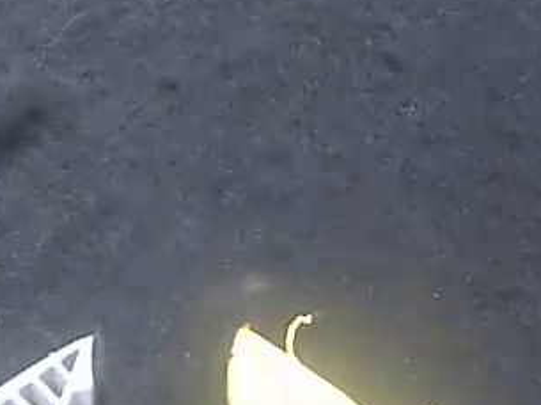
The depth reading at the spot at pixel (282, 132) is 20.3 cm.
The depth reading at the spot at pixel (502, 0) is 24.6 cm.
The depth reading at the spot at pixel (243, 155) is 19.7 cm.
